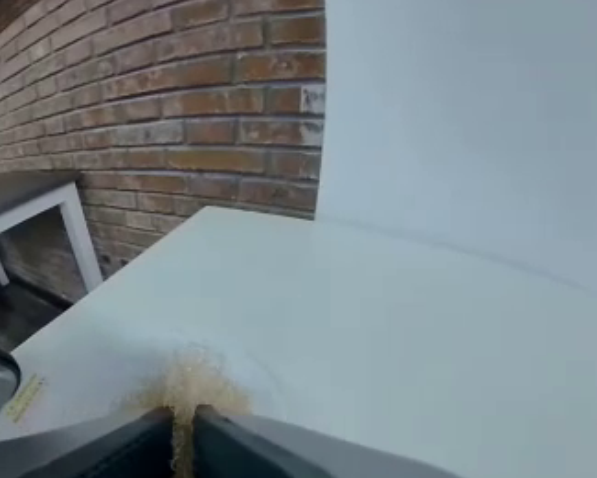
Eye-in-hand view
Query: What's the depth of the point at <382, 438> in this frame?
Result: 5.2 inches
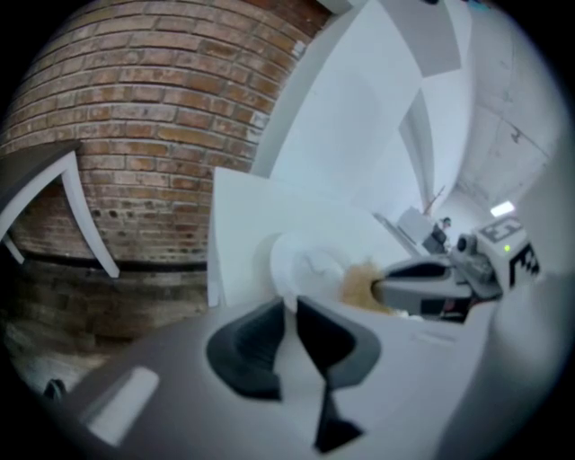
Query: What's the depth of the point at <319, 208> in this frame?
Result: 14.3 inches
